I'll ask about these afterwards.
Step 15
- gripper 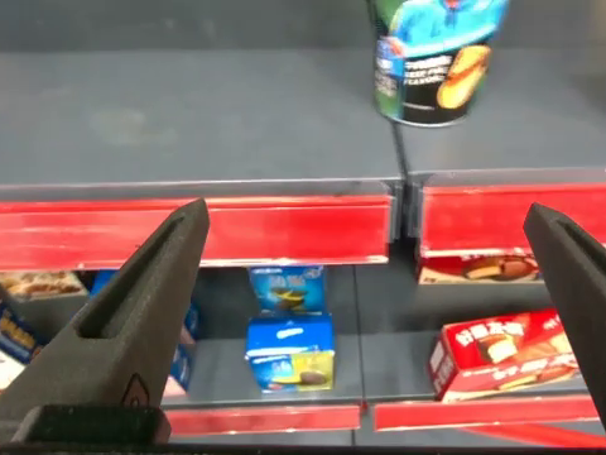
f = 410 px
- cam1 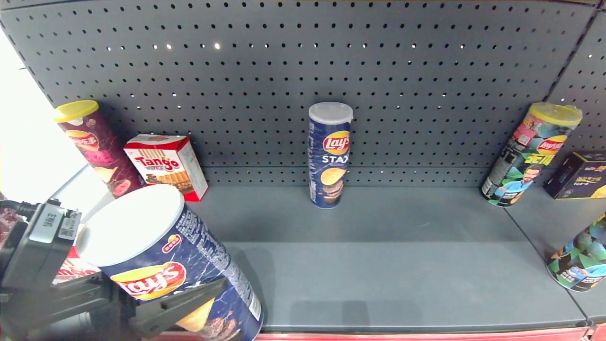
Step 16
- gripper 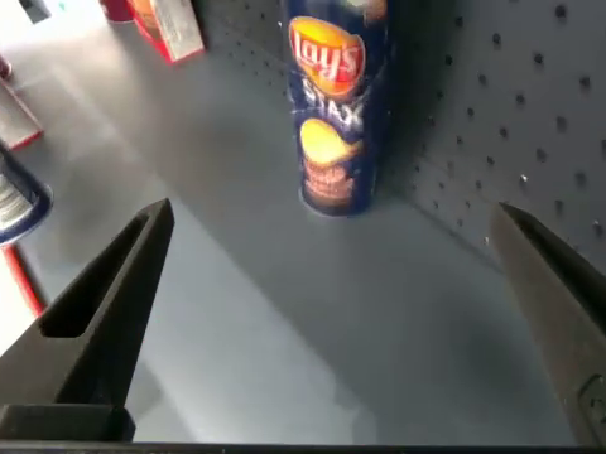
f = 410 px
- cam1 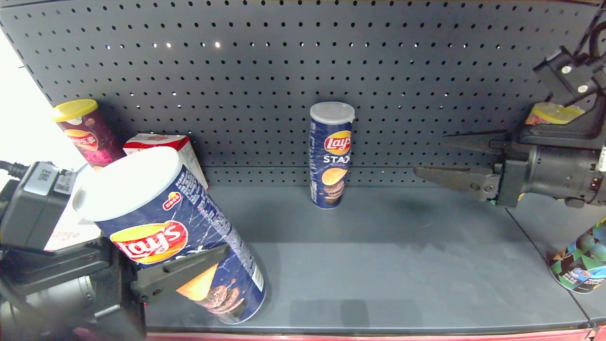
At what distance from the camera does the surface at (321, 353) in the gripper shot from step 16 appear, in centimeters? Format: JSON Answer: {"answer_cm": 31.4}
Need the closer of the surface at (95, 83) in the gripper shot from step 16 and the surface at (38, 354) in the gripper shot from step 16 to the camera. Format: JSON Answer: {"answer": "surface at (38, 354) in the gripper shot from step 16"}
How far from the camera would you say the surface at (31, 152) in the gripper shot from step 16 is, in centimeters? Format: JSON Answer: {"answer_cm": 44.2}
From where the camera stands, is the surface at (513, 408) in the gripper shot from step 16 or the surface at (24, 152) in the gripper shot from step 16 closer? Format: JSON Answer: {"answer": "surface at (513, 408) in the gripper shot from step 16"}
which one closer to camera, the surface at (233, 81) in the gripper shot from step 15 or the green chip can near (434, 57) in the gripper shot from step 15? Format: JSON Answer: {"answer": "green chip can near (434, 57) in the gripper shot from step 15"}
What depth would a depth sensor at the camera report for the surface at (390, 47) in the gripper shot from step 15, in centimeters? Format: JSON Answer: {"answer_cm": 21.3}
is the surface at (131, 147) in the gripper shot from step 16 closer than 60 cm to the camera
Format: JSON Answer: {"answer": true}
